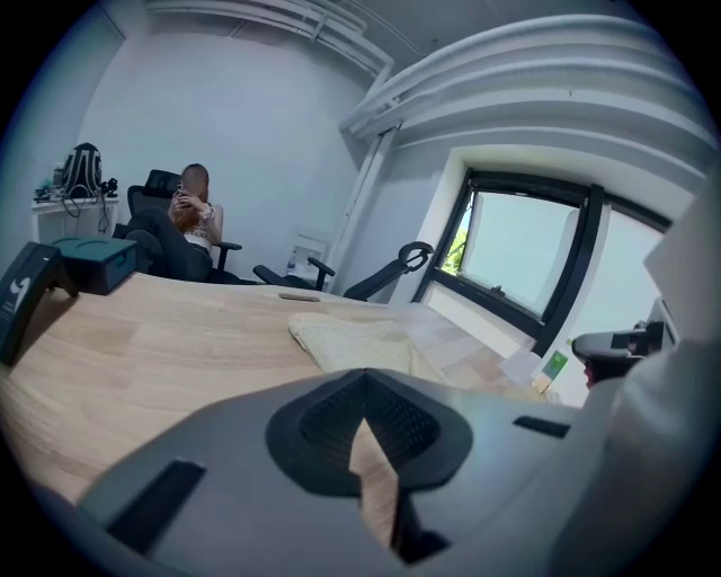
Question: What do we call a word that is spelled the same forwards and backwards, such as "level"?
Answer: Such a word is called a palindrome.

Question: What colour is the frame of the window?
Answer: Black

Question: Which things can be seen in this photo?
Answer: There is a wooden table, a folded cloth, a dark teal box, a seated person with a phone, office chairs, a backpack, pipes and a window.

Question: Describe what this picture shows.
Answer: A fisheye view over a wooden table in a white room shows a person sitting back in an office chair and holding up a phone, with a window on the right.

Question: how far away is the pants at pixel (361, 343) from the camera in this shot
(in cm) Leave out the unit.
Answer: 35.1

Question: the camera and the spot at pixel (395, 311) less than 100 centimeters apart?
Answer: yes

